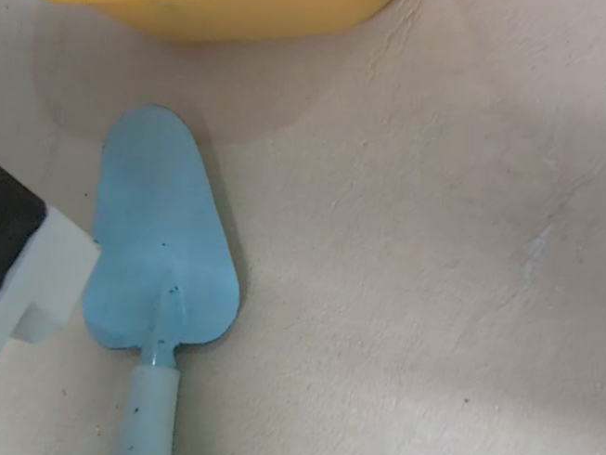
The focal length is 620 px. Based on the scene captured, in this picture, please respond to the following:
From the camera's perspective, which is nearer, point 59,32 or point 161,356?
point 161,356

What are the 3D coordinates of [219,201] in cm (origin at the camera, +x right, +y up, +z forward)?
(-3.3, 1.0, 26.7)

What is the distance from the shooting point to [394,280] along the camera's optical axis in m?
0.228

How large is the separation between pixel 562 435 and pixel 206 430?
13.5cm

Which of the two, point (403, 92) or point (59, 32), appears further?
point (59, 32)

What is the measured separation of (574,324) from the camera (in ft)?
0.648

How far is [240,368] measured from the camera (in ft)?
0.822

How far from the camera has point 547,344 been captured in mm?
201

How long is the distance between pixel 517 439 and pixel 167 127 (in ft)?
0.570

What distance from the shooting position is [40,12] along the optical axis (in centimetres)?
33.3

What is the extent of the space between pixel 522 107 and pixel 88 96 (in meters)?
0.201

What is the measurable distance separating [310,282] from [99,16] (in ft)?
0.549

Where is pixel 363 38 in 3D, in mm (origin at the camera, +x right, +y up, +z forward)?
(26, 70, 250)

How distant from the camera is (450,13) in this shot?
0.769 feet

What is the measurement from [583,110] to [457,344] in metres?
0.088

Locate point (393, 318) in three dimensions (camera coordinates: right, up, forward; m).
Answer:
(0.034, -0.031, 0.226)

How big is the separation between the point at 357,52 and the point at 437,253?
83 millimetres

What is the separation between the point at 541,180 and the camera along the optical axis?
210 mm

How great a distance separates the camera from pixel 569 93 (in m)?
0.210

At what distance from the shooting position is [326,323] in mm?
237
